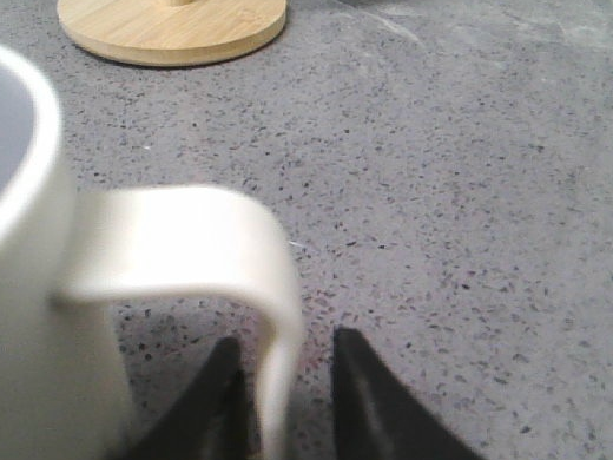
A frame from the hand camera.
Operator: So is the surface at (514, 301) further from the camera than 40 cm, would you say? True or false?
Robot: False.
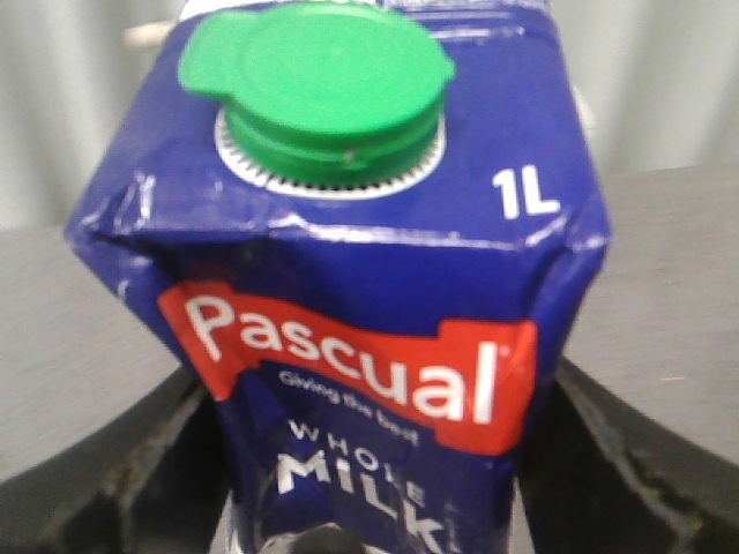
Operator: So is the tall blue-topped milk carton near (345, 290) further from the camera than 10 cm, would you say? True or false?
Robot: False.
